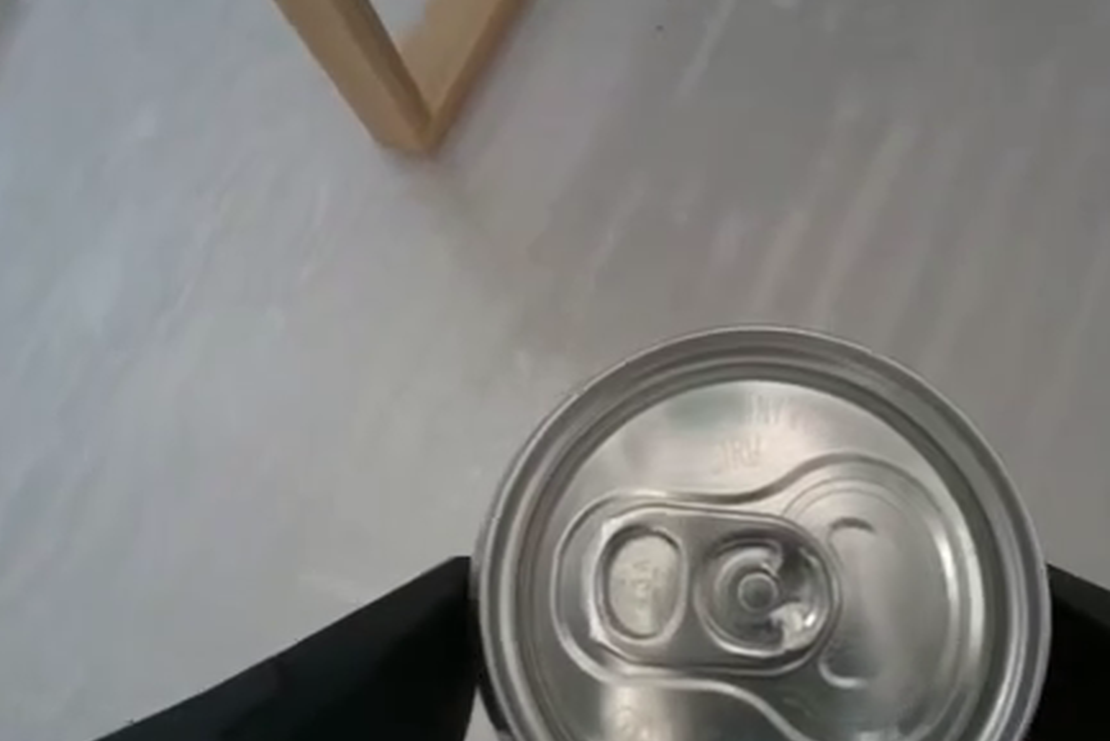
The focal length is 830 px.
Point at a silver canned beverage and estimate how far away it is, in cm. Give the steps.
Pixel: (765, 575)
Edges: (478, 614), (1047, 614)
Apparent span = 1047 − 478 = 569 px
Real span ≈ 5.7 cm
Distance = focal length × real span / apparent span = 830 × 5.7 / 569 = 8.3 cm
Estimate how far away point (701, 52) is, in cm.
23.2
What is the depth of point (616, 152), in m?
0.228
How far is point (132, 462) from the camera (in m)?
0.220
